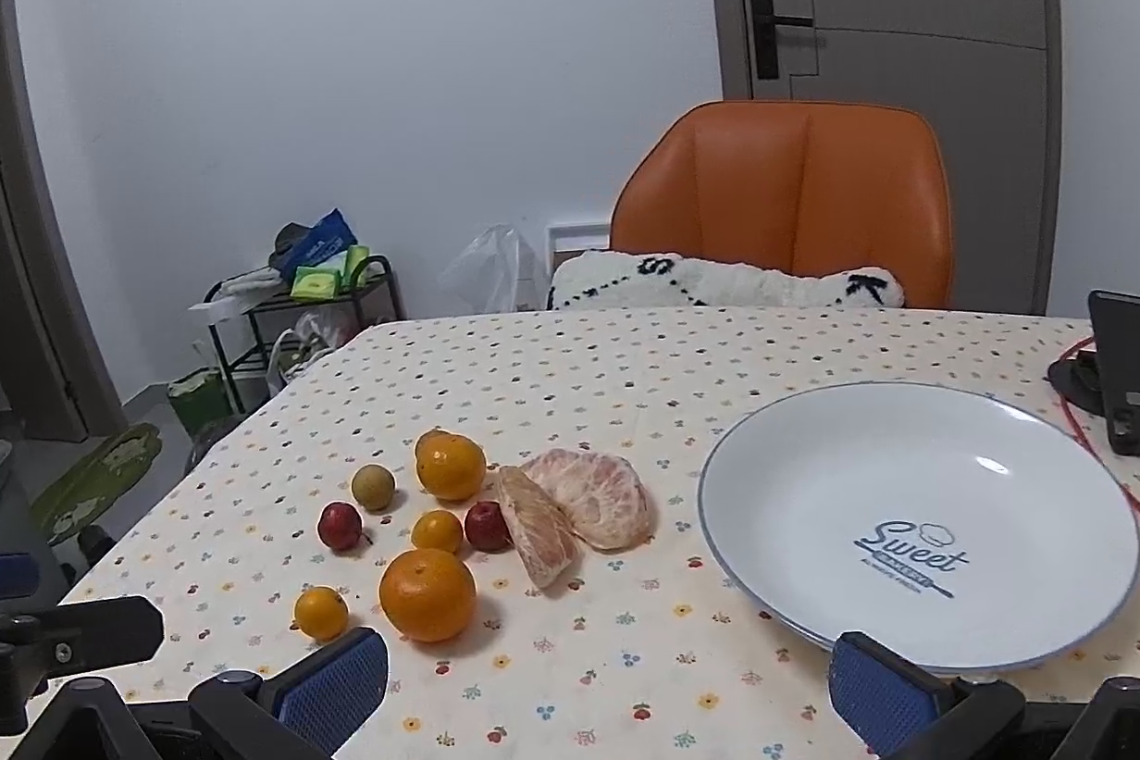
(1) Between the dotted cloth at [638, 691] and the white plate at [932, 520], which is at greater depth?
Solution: The white plate.
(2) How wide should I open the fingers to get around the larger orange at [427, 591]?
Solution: 4.2 cm.
